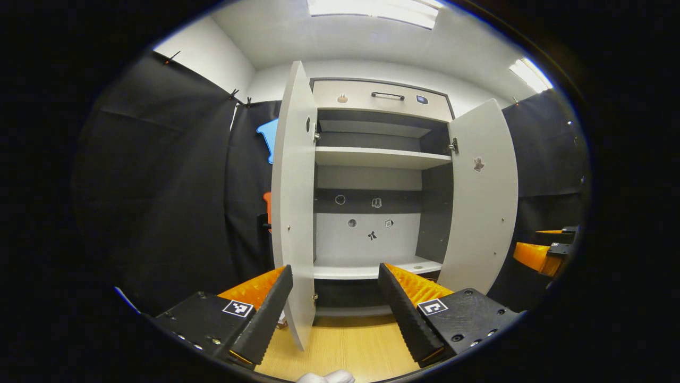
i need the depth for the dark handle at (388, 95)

About 44.9 cm.

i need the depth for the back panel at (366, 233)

About 70.1 cm.

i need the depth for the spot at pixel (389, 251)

About 70.6 cm.

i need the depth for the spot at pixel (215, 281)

About 59.4 cm.

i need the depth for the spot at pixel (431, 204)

About 60.1 cm.

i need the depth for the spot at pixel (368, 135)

About 69.0 cm.

